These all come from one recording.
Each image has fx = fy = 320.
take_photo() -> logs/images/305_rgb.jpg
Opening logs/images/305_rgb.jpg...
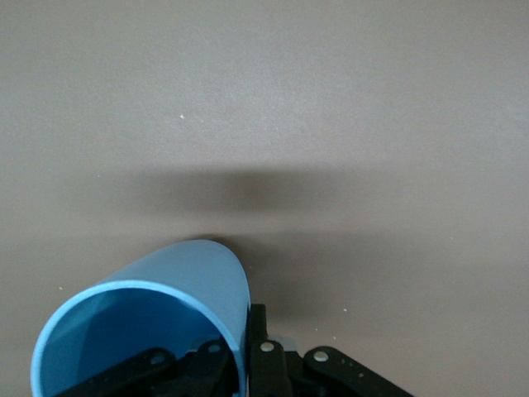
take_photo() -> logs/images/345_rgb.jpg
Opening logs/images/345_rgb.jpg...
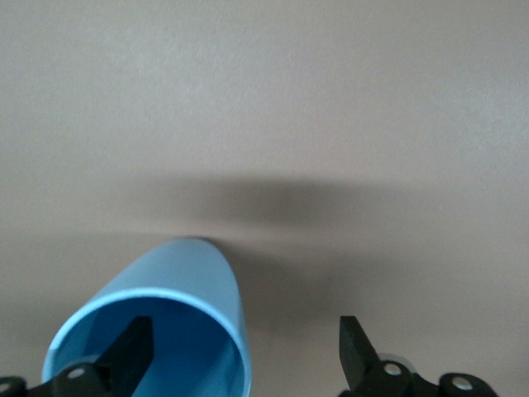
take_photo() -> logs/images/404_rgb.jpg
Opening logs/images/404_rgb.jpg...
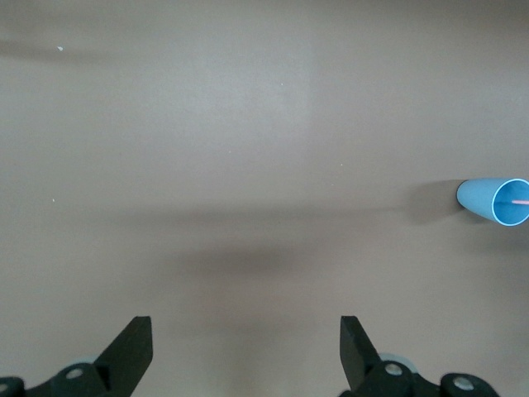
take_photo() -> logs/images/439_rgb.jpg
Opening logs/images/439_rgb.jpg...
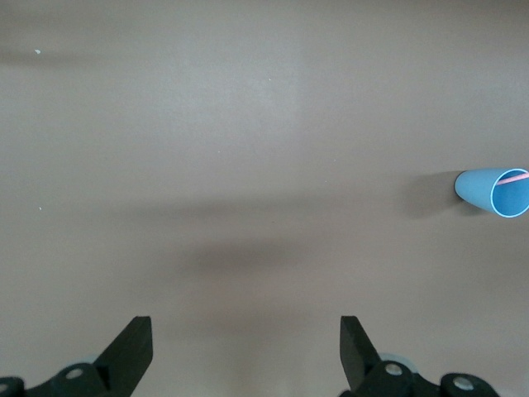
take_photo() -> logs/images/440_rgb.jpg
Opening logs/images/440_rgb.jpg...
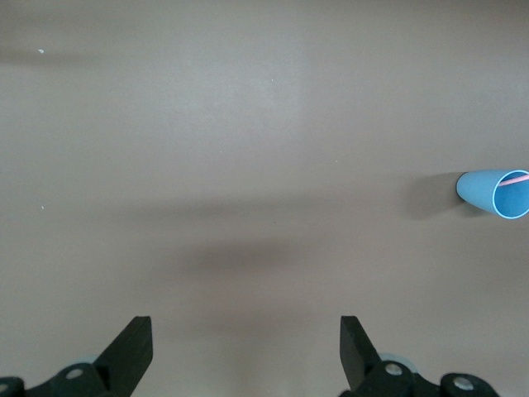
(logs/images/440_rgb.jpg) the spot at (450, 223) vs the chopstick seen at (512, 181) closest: chopstick seen at (512, 181)
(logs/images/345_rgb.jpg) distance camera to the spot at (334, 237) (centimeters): 23
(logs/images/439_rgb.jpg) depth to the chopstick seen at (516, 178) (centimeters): 52
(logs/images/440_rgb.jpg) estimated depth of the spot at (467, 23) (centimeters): 54
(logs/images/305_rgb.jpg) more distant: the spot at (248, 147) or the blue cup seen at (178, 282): spot at (248, 147)
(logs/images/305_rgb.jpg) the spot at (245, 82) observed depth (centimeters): 21
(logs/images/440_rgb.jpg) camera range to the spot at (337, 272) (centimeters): 61
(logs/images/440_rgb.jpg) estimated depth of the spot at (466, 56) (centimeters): 56
